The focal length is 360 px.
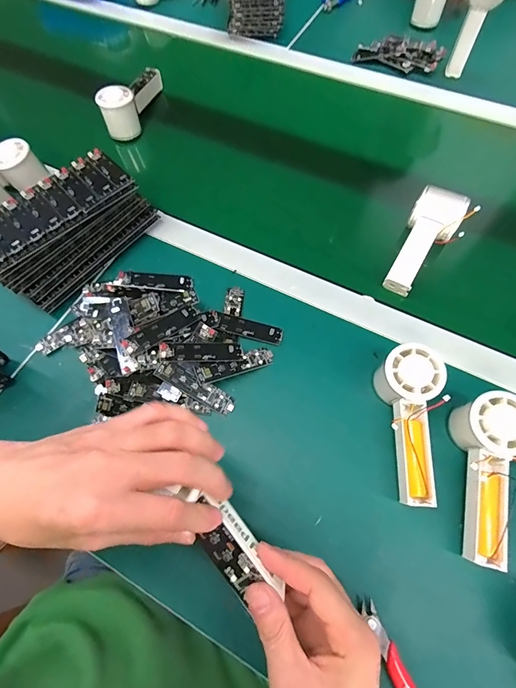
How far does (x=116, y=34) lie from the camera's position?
853mm

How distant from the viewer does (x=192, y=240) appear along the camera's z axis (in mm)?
511

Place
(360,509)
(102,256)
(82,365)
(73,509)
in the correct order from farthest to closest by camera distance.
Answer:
(102,256) → (82,365) → (360,509) → (73,509)

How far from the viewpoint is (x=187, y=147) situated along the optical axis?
73.8cm

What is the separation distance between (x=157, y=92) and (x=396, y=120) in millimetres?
615

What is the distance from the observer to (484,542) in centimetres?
31.7

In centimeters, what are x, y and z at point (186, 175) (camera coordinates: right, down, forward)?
(-15.1, -35.5, 75.7)

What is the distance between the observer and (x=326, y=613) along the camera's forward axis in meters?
0.235

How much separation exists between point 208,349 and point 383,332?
203mm

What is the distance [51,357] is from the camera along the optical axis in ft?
1.426

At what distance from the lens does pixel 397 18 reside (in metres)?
0.734

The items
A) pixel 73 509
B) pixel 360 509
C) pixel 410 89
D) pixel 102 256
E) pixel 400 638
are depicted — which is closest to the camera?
pixel 73 509

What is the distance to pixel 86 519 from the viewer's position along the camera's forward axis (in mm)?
191

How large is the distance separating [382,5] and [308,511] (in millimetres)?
988

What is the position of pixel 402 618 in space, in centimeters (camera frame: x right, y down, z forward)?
(13.2, 24.9, 32.7)

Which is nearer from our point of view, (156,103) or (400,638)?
(400,638)

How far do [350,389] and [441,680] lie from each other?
0.880 ft

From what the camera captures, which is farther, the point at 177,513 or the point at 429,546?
the point at 429,546

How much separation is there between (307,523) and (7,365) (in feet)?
1.304

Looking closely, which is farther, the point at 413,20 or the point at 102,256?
the point at 413,20

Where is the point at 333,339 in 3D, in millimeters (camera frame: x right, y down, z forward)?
(91, -6, 434)

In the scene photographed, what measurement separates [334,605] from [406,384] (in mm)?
200

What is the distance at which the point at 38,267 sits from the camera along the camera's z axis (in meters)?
0.436
